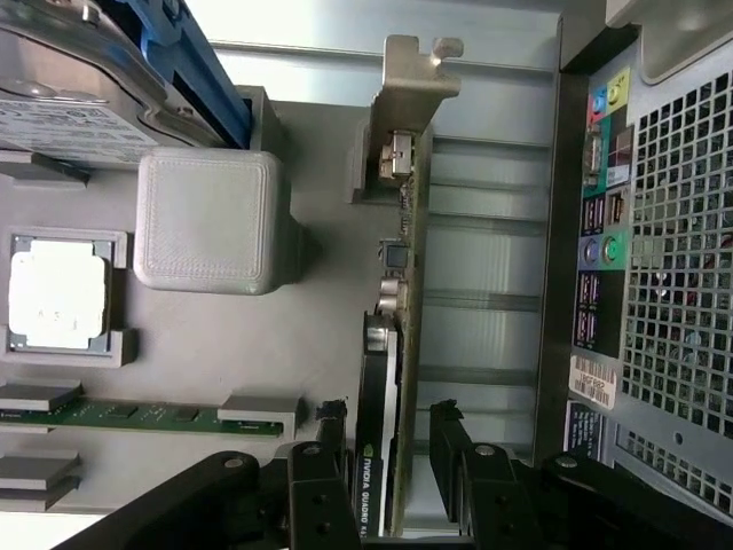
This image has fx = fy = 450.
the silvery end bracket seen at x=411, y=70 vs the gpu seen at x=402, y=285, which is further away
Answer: the gpu
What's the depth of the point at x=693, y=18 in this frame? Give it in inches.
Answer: 6.9 in
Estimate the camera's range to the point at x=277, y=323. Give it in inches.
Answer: 9.0 in
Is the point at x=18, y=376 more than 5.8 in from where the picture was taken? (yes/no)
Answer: yes
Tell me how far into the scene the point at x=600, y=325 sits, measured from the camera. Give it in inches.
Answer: 7.8 in
